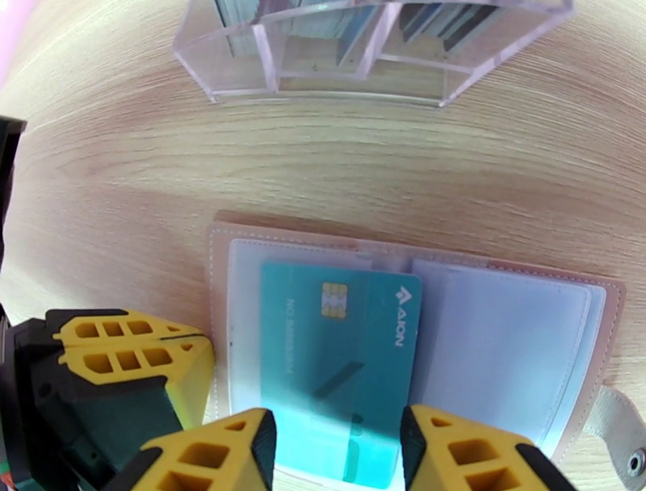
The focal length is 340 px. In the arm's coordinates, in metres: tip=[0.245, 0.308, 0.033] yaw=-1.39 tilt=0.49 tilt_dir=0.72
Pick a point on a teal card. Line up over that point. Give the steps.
Teal card: pixel (338, 348)
Where the gripper would land: (356, 394)
Offset right in the image ≈ -0.006 m
Offset up in the image ≈ 0.016 m
Image right, in the arm's axes = (cos(yaw), sin(yaw)) = (cos(-1.39), sin(-1.39)) = (0.180, -0.984)
Image up, in the arm's axes = (-sin(yaw), cos(yaw)) = (0.984, 0.180)
Move = offset right × image right + offset up × image up = -0.006 × (0.180, -0.984) + 0.016 × (0.984, 0.180) = (0.015, 0.009) m
Goal = tip + move = (0.245, 0.308) + (0.015, 0.009) = (0.260, 0.317) m
Distance to move = √(0.015² + 0.009²) = 0.017 m
Already lined up (within 0.02 m)? 0.017 < 0.02, so yes
